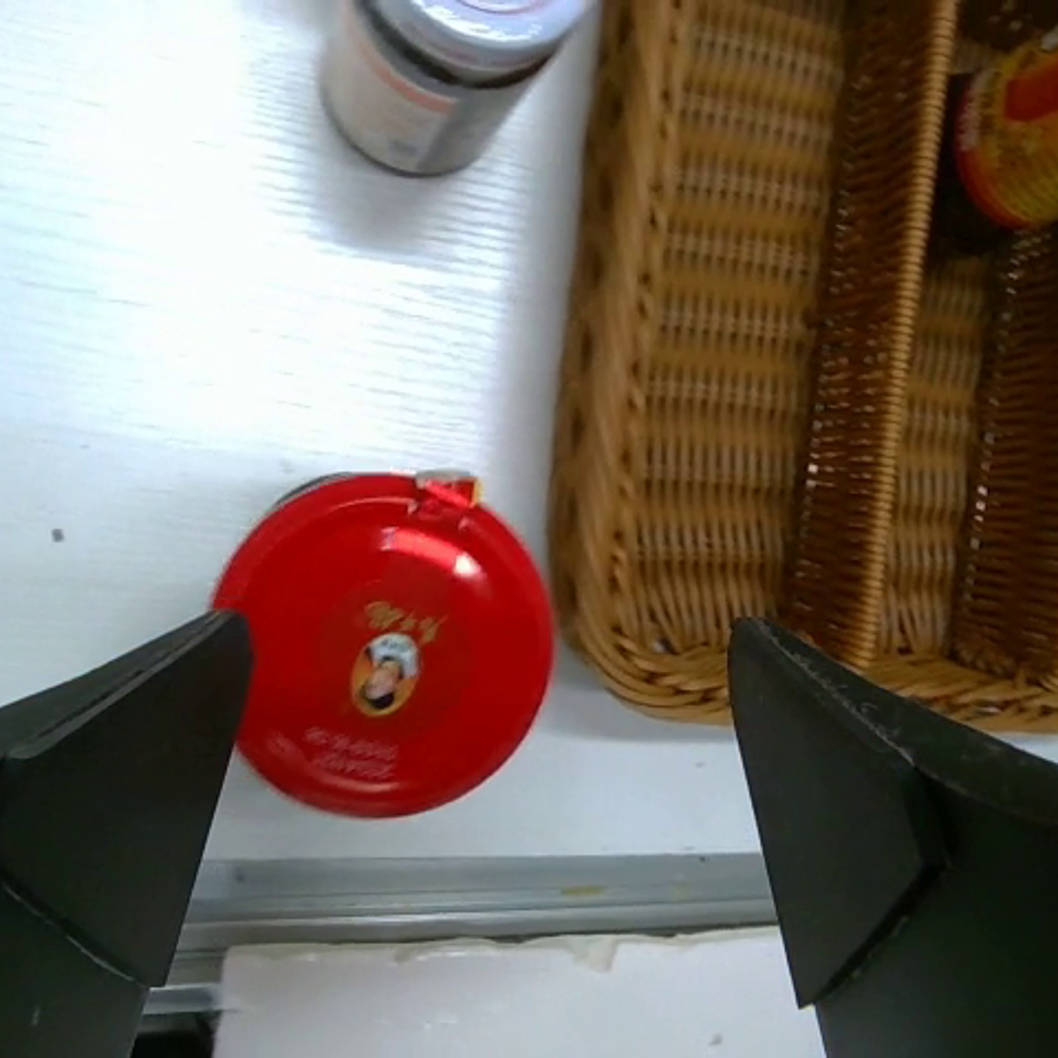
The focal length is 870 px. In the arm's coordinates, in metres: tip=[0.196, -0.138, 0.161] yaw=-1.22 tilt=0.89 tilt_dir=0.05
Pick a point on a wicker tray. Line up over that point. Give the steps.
Wicker tray: pixel (832, 430)
Going straight down, the gripper lands at: (451, 618)
Gap right in the picture ≈ 0.169 m
Gap up in the picture ≈ 0.047 m
Picture right, in the arm's axes = (cos(yaw), sin(yaw)) = (cos(-1.22), sin(-1.22)) = (0.344, -0.939)
Picture up, in the arm's axes = (-sin(yaw), cos(yaw)) = (0.939, 0.344)
Move = gap right × picture right + gap up × picture up = 0.169 × (0.344, -0.939) + 0.047 × (0.939, 0.344) = (0.102, -0.143) m
New position = tip + move = (0.196, -0.138) + (0.102, -0.143) = (0.298, -0.281) m
Distance to move = √(0.102² + (-0.143)²) = 0.176 m
Lined up before the move (within 0.02 m)? 0.176 ≥ 0.02, so no
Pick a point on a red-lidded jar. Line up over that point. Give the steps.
Red-lidded jar: pixel (391, 600)
Going straight down, the gripper lands at: (451, 618)
Gap right in the picture ≈ -0.012 m
Gap up in the picture ≈ 0.003 m
Picture right, in the arm's axes = (cos(yaw), sin(yaw)) = (cos(-1.22), sin(-1.22)) = (0.344, -0.939)
Picture up, in the arm's axes = (-sin(yaw), cos(yaw)) = (0.939, 0.344)
Move = gap right × picture right + gap up × picture up = -0.012 × (0.344, -0.939) + 0.003 × (0.939, 0.344) = (-0.001, 0.012) m
New position = tip + move = (0.196, -0.138) + (-0.001, 0.012) = (0.195, -0.126) m
Distance to move = √((-0.001)² + 0.012²) = 0.012 m
Lined up before the move (within 0.02 m)? 0.012 < 0.02, so yes
